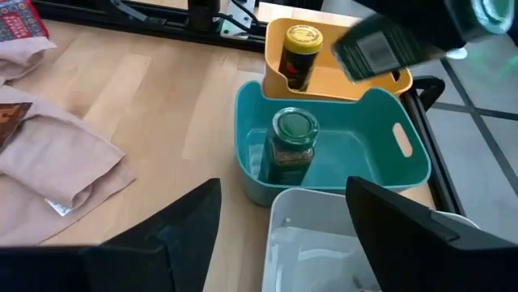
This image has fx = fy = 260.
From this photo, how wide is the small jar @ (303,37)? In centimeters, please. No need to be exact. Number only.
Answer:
4
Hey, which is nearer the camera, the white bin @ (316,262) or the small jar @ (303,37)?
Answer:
white bin
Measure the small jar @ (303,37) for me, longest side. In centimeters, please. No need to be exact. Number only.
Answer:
9
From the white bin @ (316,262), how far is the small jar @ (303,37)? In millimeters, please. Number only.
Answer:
270
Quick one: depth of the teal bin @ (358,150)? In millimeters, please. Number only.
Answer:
376
